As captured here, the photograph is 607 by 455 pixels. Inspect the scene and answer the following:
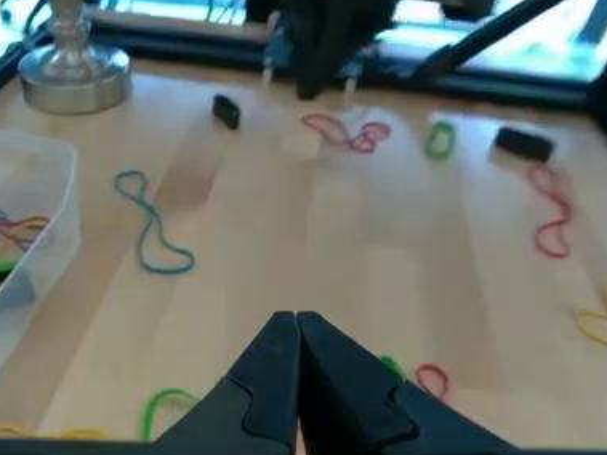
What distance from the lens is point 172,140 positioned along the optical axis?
21.04 inches

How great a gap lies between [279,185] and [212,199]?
0.069 metres

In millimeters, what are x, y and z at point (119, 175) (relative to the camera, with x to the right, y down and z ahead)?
(-175, -50, 474)

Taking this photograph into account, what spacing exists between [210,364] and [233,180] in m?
0.211

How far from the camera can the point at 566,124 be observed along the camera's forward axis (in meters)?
0.678

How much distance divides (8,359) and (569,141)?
0.620 metres

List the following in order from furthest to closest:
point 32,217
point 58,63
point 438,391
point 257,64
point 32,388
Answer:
point 257,64
point 58,63
point 32,217
point 438,391
point 32,388

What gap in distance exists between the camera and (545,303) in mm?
425

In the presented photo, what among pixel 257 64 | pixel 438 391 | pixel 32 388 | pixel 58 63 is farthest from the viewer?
pixel 257 64

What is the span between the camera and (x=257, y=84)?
0.663m

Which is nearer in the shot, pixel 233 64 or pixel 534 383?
pixel 534 383

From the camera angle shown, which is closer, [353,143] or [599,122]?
[353,143]

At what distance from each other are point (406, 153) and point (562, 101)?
0.255 metres

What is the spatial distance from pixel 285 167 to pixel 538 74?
394 millimetres

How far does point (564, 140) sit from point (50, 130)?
0.578 m

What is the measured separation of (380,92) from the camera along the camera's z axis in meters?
0.682

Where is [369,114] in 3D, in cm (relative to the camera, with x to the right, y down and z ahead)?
(7.4, -13.3, 63.2)

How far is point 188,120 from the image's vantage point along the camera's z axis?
57.1 centimetres

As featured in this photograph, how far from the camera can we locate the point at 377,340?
37.1cm

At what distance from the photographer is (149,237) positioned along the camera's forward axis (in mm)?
417

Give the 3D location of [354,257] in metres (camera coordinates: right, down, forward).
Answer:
(0.040, 0.025, 0.436)

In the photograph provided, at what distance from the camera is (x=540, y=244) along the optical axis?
48.2 cm

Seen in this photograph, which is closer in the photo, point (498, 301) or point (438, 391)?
point (438, 391)
